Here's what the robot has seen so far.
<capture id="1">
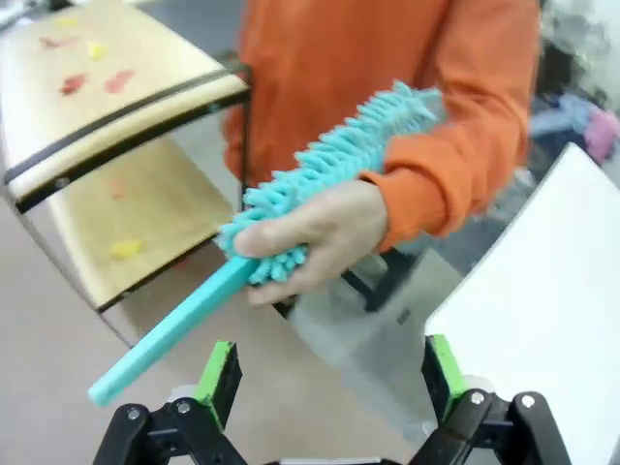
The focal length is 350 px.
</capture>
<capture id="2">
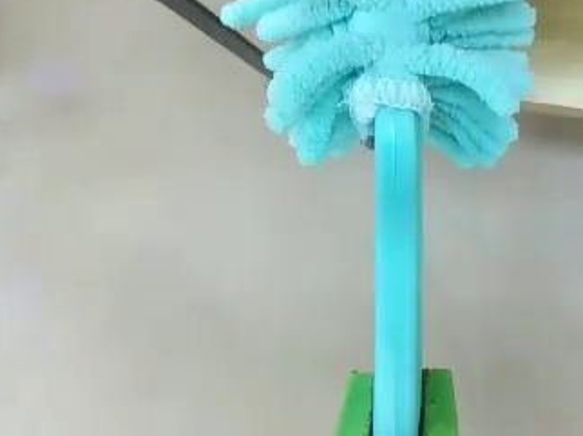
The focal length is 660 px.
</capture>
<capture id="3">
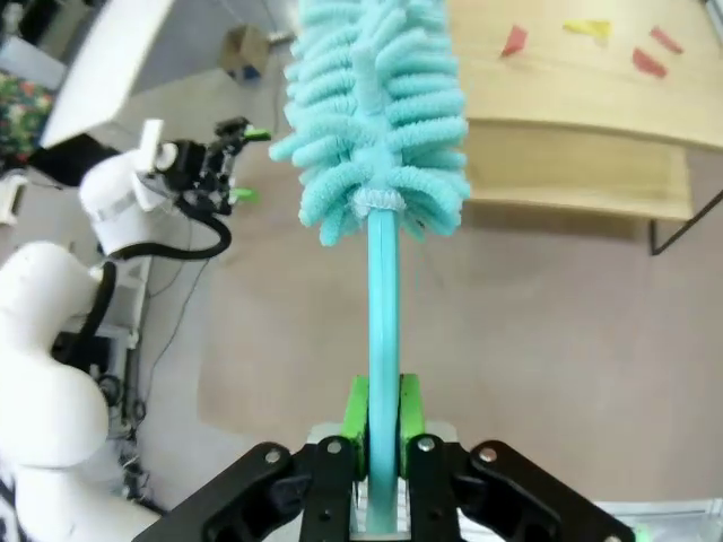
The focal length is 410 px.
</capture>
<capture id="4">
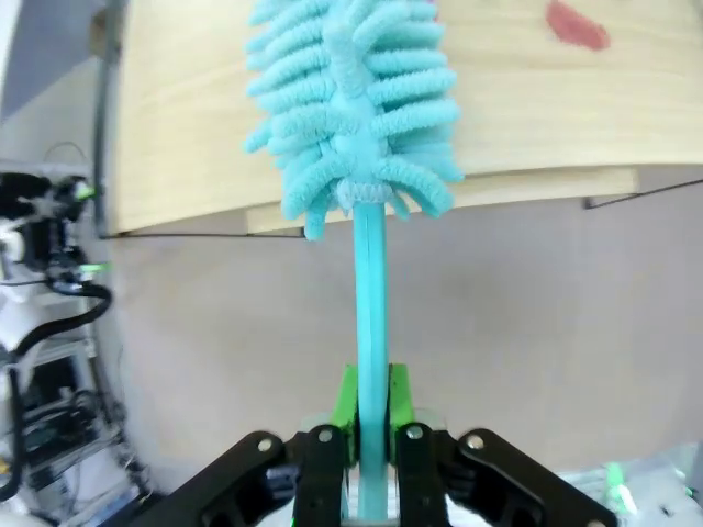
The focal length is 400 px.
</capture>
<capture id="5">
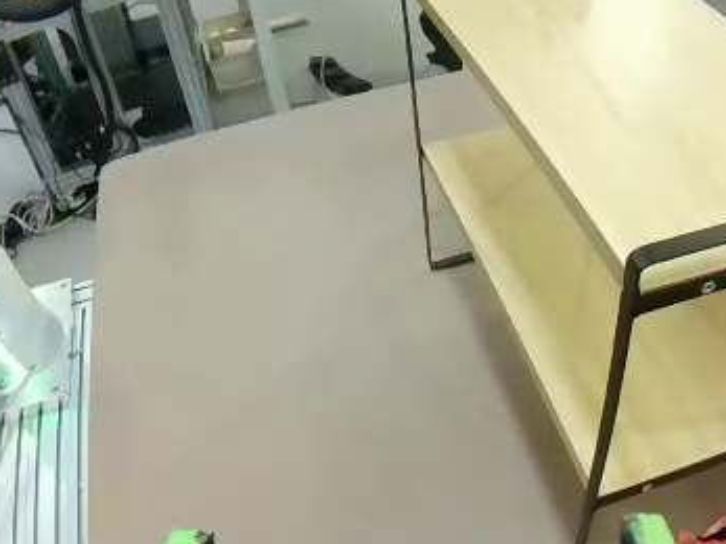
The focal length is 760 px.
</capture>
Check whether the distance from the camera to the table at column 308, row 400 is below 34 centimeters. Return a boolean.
False
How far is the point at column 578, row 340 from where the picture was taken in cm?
About 52 centimeters
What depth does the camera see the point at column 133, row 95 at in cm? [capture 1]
About 24 centimeters
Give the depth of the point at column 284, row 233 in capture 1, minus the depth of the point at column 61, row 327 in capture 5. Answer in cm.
-81 centimeters
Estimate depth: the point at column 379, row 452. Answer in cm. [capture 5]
About 67 centimeters
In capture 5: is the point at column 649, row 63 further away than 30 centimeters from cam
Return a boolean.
True
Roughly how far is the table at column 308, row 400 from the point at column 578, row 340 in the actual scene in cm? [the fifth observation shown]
About 30 centimeters
